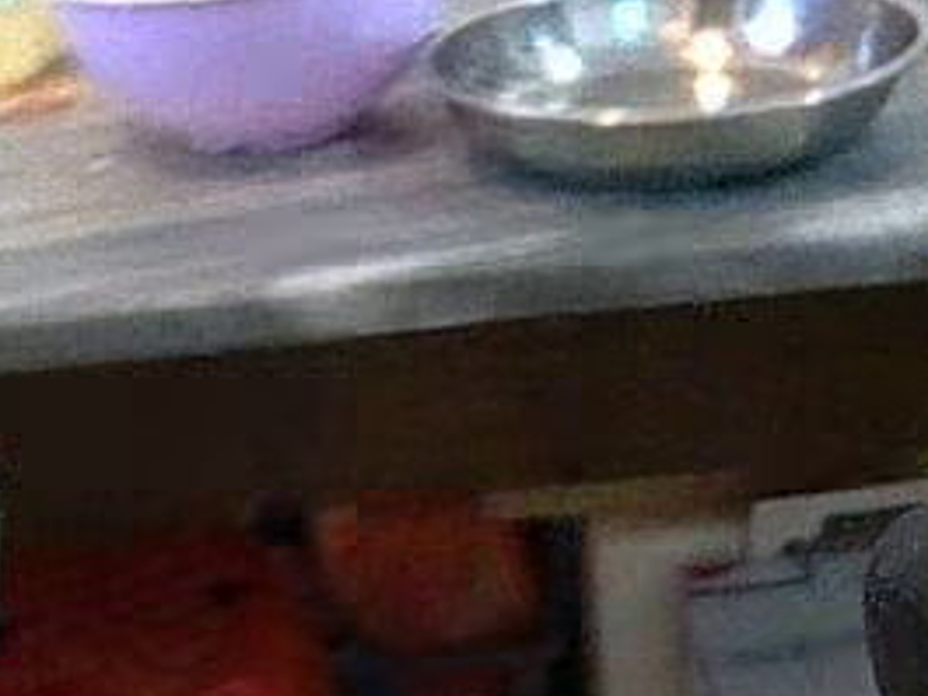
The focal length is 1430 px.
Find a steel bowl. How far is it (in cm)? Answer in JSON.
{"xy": [684, 75], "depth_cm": 48.8}
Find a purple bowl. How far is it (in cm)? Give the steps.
Location: (250, 19)
Opposite edges: (75, 55), (446, 2)
Size in the image = sqrt((446 - 75)^2 + (55 - 2)^2) = 375 px
Actual size: about 12.3 cm
Distance = focal length * actual size / size in the image = 1430 * 12.3 / 375 = 46.9 cm
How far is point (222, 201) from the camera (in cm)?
45.4
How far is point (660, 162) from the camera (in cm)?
40.1
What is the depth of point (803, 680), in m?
0.872
